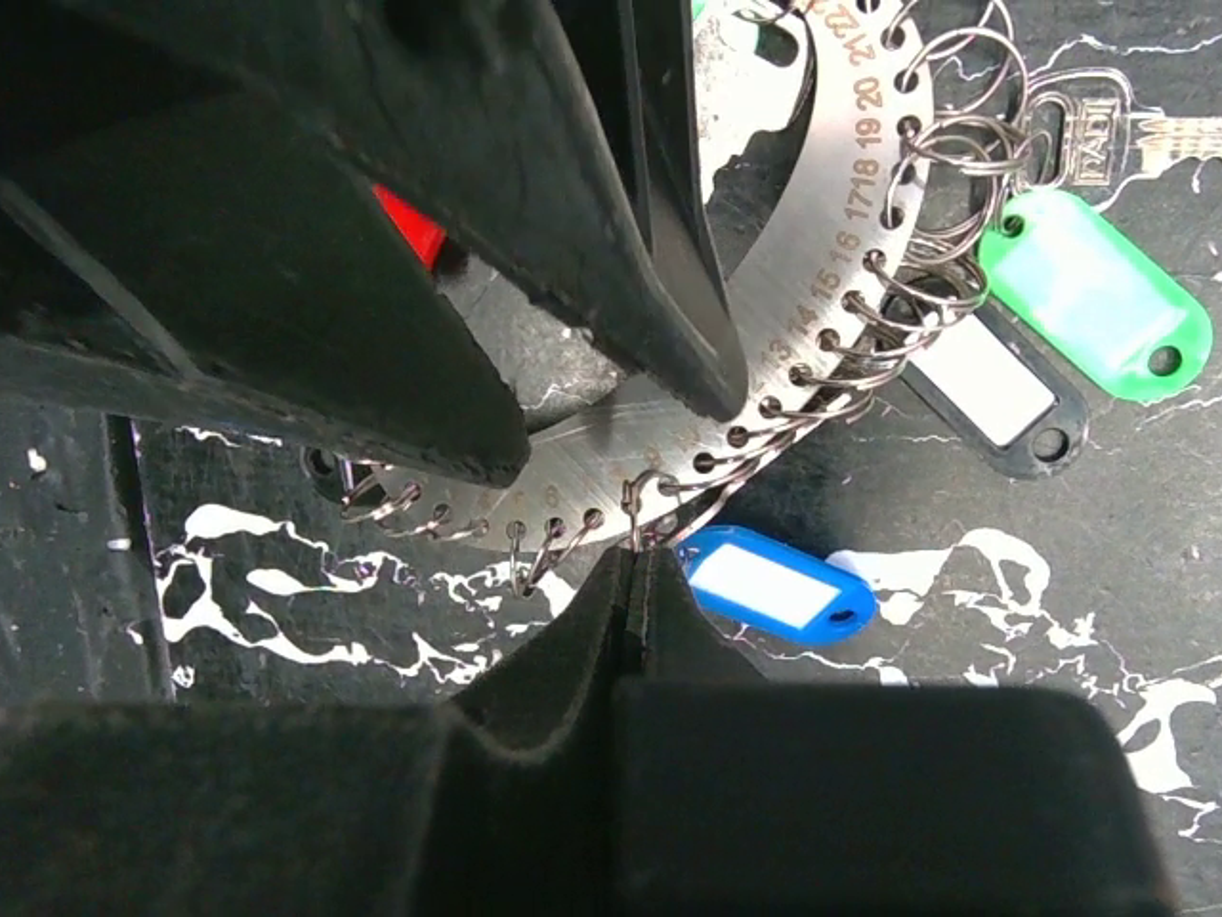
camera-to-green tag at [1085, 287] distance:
155 millimetres
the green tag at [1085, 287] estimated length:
47 millimetres
